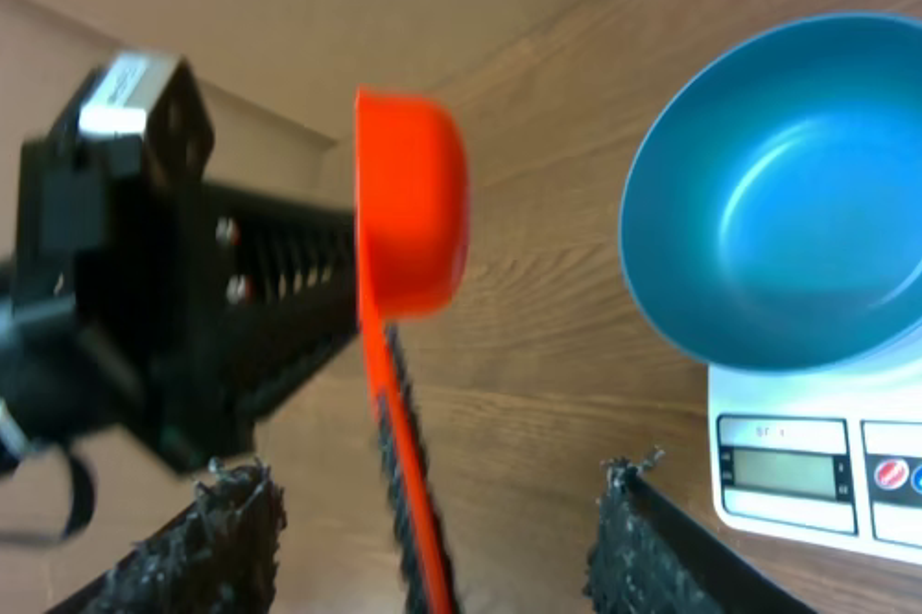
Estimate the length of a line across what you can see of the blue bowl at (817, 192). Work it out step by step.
Real size ~ 15.6 cm
Edges: (743, 43), (891, 340)
Size in the image = sqrt((891 - 743)**2 + (340 - 43)**2) = 332 px
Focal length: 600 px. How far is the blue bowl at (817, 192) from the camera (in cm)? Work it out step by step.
Distance = focal length * real size / size in the image = 600 * 15.6 / 332 = 28.2 cm
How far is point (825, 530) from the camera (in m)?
0.296
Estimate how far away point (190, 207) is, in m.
0.170
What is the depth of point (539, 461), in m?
0.471
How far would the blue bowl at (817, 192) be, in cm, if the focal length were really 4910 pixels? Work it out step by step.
Distance = focal length * real size / size in the image = 4910 * 15.6 / 332 = 230.7 cm
